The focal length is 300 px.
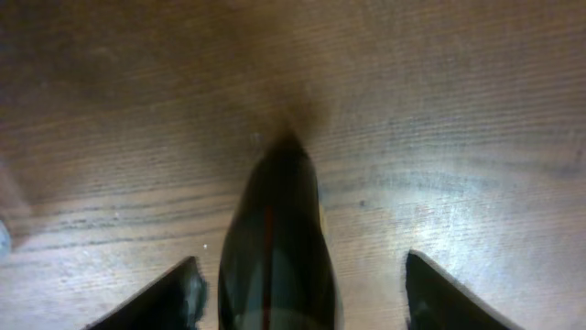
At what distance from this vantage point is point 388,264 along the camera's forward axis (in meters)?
0.159

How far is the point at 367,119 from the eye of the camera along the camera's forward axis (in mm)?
131

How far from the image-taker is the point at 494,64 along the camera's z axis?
12.1cm

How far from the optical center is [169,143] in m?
0.138

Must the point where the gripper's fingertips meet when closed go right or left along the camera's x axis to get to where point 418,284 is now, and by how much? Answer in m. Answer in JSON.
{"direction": "right", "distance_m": 0.035}

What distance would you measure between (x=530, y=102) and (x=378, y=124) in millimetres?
65

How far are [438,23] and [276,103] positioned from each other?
0.236 feet

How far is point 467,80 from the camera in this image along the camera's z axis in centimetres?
12.3

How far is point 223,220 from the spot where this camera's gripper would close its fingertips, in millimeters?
67

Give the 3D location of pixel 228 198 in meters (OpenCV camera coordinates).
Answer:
(-0.031, 0.017, 0.148)

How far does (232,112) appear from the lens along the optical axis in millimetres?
132

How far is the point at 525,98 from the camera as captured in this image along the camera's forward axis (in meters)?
0.125

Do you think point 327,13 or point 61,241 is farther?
point 61,241

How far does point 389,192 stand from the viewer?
5.65 inches

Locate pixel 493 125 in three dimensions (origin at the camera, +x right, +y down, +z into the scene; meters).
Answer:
(0.090, -0.017, 0.130)

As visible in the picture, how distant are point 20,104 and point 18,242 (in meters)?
0.081

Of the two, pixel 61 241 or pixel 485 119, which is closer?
pixel 485 119

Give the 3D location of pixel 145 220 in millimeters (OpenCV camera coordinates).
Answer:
(-76, 29, 154)

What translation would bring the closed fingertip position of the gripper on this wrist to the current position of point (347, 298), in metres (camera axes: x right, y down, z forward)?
(0.033, 0.042, 0.074)

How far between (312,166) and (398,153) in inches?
1.57

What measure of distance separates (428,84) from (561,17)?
0.053 meters

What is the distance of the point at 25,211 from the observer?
0.154m

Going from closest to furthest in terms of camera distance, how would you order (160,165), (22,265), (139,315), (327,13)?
(139,315) → (327,13) → (160,165) → (22,265)

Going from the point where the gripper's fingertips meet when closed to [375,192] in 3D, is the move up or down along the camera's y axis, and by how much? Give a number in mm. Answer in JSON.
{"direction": "up", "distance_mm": 21}

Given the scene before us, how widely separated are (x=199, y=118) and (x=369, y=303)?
13.8 centimetres

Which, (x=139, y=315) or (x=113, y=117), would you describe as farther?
(x=113, y=117)

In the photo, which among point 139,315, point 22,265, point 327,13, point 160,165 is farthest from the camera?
point 22,265
